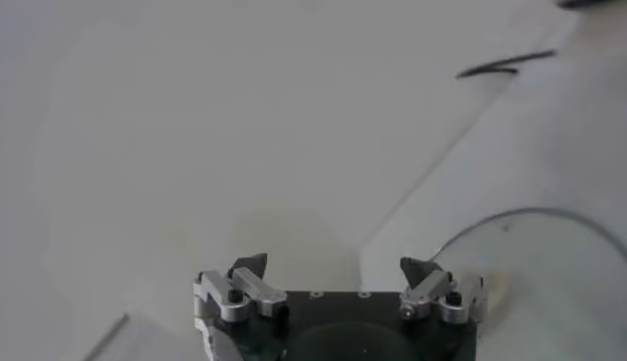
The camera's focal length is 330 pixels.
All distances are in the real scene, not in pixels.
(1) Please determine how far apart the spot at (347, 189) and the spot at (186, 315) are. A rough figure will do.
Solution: 475 mm
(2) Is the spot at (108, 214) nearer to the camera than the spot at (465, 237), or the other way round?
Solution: the spot at (465, 237)
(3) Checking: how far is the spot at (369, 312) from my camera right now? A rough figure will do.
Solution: 154 mm
